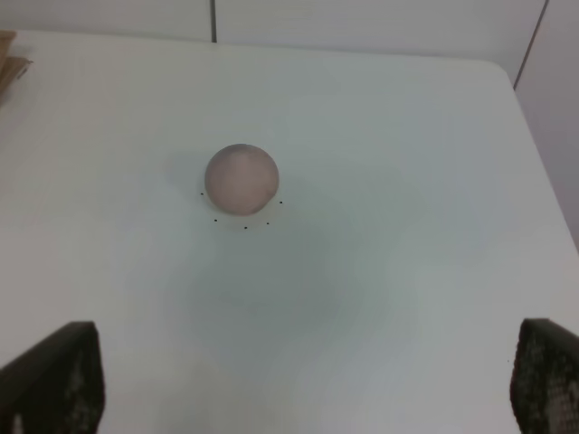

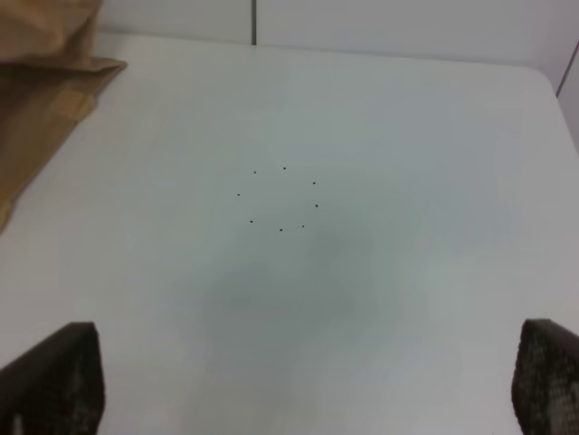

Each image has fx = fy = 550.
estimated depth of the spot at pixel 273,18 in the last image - 0.691 metres
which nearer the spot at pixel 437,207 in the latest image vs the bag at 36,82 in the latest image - the spot at pixel 437,207 in the latest image
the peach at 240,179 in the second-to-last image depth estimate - 0.478 metres
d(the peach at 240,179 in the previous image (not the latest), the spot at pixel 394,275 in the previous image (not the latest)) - 0.157 metres
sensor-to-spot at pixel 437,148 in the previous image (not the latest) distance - 0.587 metres
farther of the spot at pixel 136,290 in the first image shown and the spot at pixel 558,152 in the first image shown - the spot at pixel 558,152 in the first image shown
